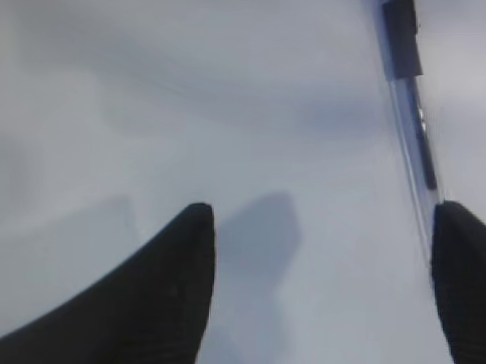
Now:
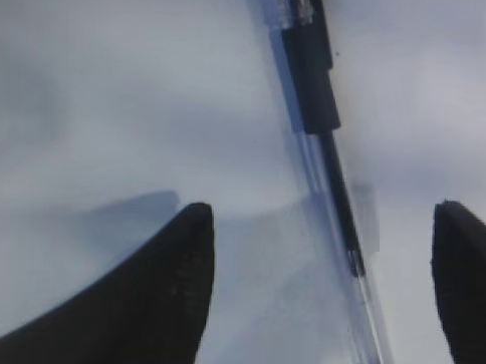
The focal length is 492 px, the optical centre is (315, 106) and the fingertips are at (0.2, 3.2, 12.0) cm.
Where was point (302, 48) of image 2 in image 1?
[398, 16]
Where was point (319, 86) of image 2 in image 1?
[408, 45]
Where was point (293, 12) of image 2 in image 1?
out of view
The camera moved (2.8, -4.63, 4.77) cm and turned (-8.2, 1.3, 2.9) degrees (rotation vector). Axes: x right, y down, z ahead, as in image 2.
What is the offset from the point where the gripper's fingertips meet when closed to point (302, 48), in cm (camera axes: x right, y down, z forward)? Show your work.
Match in image 1: (398, 16)
Lens distortion: small
Corrected for the turn = (398, 16) rotated by (8.2, -1.3, -2.9) degrees = (383, -63)
Disparity in y = -63 - 48 = -111 px
Pixels from centre = -63 - 106 = -169 px
Depth = (focal length * move down - pixels from centre * move ahead) / disparity = (492 * (-4.63) - (-169) * 4.77) / (-111) = (-2277.96 - (-806.13)) / (-111) = -1471.83 / (-111) = 13.3 cm
Right of the camera = (x - centre x) * depth / focal length = (302 - 315) * 13.3 / 492 = -0.4 cm
Down from the camera = (y - centre y) * depth / focal length = (48 - 106) * 13.3 / 492 = -1.6 cm
From the fingertips = (right, down, depth) - fingertips = (-0.4, -1.6, 13.3) - (0.2, 3.2, 12.0) = (-0.6, -4.8, 1.3) cm
Would closing now pinch that exact spot? no
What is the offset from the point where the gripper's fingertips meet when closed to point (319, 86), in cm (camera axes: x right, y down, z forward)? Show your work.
Match in image 1: (408, 45)
Lens distortion: small
Corrected for the turn = (408, 45) rotated by (8.2, -1.3, -2.9) degrees = (394, -32)
Disparity in y = -32 - 86 = -118 px
Pixels from centre = -32 - 106 = -138 px
Depth = (focal length * move down - pixels from centre * move ahead) / disparity = (492 * (-4.63) - (-138) * 4.77) / (-118) = (-2277.96 - (-658.26)) / (-118) = -1619.7 / (-118) = 13.7 cm
Right of the camera = (x - centre x) * depth / focal length = (319 - 315) * 13.7 / 492 = 0.1 cm
Down from the camera = (y - centre y) * depth / focal length = (86 - 106) * 13.7 / 492 = -0.6 cm
From the fingertips = (right, down, depth) - fingertips = (0.1, -0.6, 13.7) - (0.2, 3.2, 12.0) = (-0.1, -3.8, 1.7) cm
Would closing now pinch that exact spot? no
